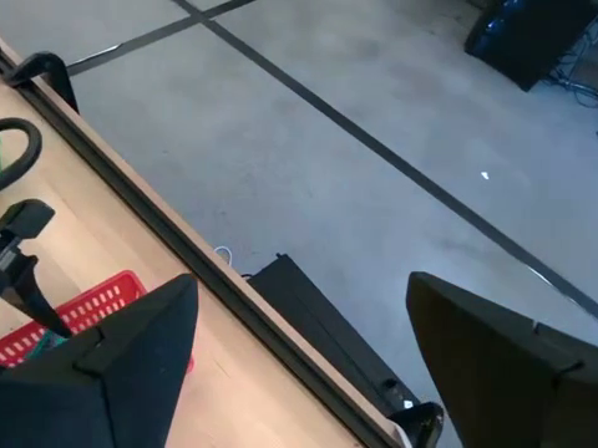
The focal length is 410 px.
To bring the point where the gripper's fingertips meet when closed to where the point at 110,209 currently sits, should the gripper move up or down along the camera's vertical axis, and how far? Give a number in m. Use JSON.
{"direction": "up", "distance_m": 0.035}

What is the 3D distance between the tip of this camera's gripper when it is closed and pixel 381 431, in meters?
0.340

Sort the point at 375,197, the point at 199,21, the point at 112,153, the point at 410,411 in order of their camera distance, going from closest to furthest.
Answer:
the point at 410,411, the point at 112,153, the point at 375,197, the point at 199,21

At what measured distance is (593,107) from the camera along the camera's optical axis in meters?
2.428

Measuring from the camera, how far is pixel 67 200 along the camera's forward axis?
0.453m

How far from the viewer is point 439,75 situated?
2265 millimetres

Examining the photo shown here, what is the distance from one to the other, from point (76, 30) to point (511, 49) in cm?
227.8

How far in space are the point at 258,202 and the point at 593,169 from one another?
1.742 meters

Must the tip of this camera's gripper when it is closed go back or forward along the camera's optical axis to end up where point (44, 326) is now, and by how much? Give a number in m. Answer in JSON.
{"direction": "forward", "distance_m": 0.211}

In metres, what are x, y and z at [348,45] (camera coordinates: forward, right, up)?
(2.230, 0.266, 0.982)

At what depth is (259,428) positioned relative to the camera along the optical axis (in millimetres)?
380

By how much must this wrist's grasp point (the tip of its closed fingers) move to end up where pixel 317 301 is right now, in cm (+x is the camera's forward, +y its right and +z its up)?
(73.2, 3.3, -14.3)

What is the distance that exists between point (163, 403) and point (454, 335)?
0.203 feet

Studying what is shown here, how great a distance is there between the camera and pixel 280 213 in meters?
1.531

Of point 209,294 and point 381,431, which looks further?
point 209,294

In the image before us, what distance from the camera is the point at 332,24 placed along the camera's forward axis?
7.574 feet

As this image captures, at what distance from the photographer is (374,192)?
1701mm

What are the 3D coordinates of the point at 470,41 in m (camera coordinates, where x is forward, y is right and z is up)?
(2.451, 1.010, 1.082)

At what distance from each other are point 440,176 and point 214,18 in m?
1.406

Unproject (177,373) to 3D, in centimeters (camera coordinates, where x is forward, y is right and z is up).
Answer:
(8.8, -2.7, -3.3)

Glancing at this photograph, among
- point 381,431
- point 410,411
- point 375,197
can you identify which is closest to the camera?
point 381,431

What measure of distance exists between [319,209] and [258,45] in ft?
3.354

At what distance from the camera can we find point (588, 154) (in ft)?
7.155

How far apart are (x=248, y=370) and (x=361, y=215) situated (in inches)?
49.76

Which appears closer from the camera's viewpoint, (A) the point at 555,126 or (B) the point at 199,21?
(B) the point at 199,21

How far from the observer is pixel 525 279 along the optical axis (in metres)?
1.647
